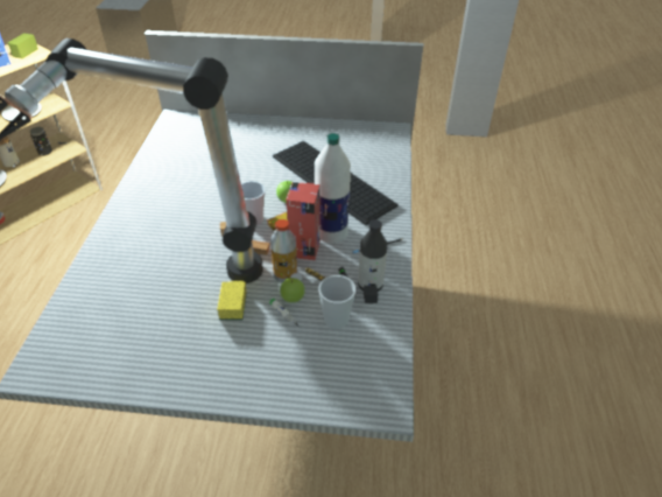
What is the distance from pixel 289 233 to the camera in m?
1.334

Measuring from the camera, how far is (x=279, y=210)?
5.311 feet

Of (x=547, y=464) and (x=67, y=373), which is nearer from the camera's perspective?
(x=67, y=373)

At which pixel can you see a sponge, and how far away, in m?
(232,301), 1.320 m

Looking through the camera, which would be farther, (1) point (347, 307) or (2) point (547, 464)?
(2) point (547, 464)

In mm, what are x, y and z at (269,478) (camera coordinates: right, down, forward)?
(-208, 780, 1920)

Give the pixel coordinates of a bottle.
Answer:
(283,251)

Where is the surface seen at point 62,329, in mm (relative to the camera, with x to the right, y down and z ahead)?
(-628, 189, 1306)

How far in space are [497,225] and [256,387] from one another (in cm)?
196.9

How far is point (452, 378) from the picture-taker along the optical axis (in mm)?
2211

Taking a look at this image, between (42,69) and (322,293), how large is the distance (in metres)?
0.815

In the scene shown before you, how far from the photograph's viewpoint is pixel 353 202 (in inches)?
63.85

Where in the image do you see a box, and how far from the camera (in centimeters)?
[304, 218], 137.8 centimeters

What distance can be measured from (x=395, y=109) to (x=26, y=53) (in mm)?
1713

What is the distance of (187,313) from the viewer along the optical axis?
1345 millimetres

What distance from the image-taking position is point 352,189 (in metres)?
1.664

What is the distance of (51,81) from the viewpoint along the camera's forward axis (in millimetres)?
1271

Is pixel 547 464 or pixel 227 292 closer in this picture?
pixel 227 292

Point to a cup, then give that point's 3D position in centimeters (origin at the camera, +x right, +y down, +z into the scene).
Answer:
[256,203], at (-19.9, -12.1, 150.6)

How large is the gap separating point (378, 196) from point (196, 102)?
0.709m

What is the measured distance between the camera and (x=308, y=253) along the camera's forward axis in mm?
1460
